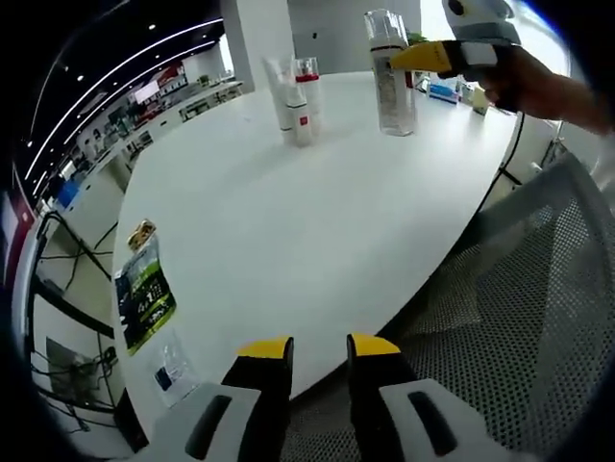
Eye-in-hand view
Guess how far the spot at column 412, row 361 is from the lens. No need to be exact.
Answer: 13 centimetres from the camera.
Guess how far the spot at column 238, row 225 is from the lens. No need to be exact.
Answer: 23 centimetres from the camera.
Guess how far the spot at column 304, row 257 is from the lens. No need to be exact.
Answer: 20 centimetres from the camera.
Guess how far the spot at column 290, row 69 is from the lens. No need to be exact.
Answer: 25 centimetres from the camera.
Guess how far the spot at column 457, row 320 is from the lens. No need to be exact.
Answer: 14 centimetres from the camera.
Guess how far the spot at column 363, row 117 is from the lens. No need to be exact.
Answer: 41 centimetres from the camera.
